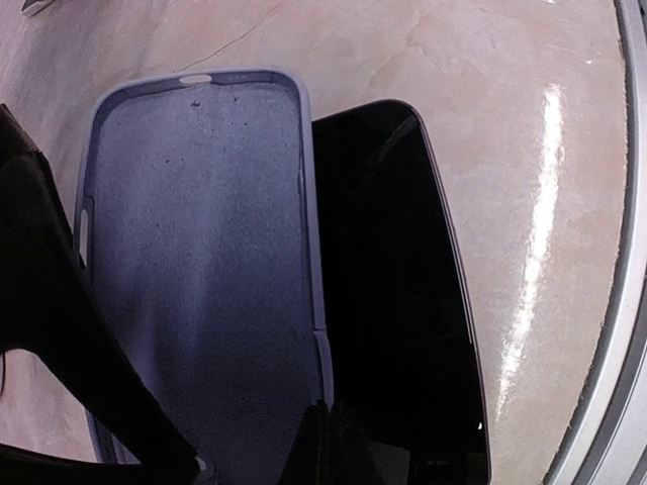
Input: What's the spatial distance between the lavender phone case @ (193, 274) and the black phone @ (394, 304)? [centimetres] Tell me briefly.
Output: Best guess: 6.3 centimetres.
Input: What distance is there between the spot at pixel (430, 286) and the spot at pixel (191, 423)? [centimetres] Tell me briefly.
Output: The distance is about 8.4 centimetres.
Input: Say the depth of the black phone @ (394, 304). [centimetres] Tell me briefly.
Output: It's roughly 11.4 centimetres from the lens.
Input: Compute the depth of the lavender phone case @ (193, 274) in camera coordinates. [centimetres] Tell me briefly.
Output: Roughly 9.1 centimetres.
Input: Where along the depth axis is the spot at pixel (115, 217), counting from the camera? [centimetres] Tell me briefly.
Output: About 9.2 centimetres from the camera.
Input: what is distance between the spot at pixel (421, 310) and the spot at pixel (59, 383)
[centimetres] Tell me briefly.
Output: That's roughly 22.4 centimetres.
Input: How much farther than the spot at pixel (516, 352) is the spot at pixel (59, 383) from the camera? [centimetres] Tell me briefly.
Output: It's 7.0 centimetres deeper.
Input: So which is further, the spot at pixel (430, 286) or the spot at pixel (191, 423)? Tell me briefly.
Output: The spot at pixel (430, 286) is more distant.
